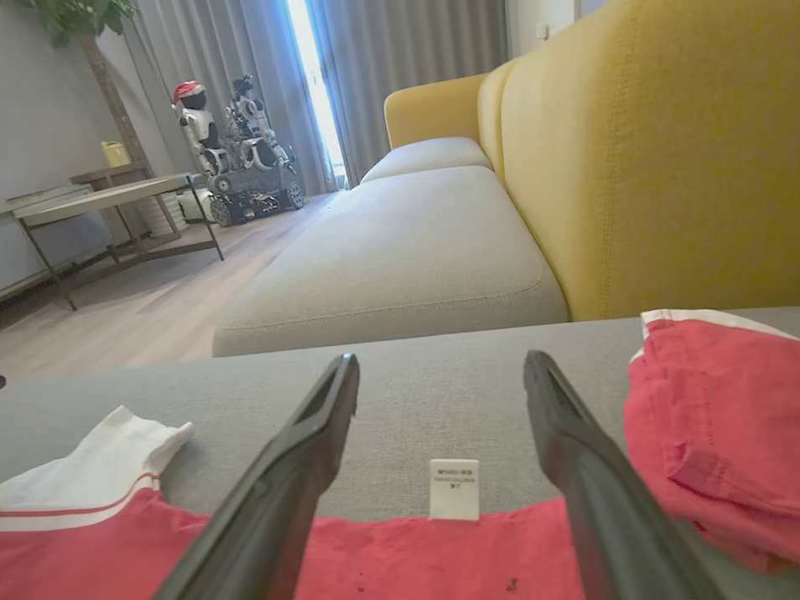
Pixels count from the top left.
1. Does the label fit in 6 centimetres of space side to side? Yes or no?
yes
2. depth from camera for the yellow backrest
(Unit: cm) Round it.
43
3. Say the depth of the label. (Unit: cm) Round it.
23
